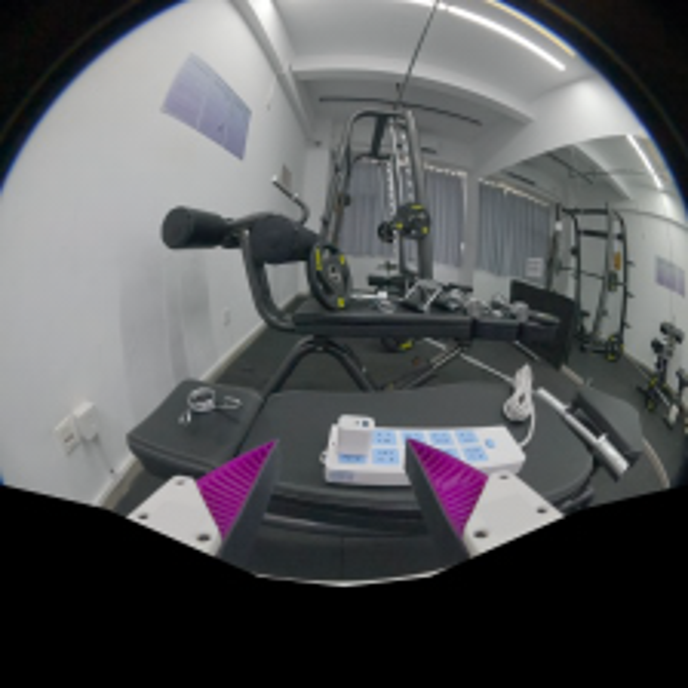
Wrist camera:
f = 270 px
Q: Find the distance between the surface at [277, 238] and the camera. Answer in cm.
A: 66.6
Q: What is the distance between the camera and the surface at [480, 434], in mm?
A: 373
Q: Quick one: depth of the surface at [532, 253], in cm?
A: 407.1
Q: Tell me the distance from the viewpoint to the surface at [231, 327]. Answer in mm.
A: 1756
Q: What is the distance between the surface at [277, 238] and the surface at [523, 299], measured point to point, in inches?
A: 117.7
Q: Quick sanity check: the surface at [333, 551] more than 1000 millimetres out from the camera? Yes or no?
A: No
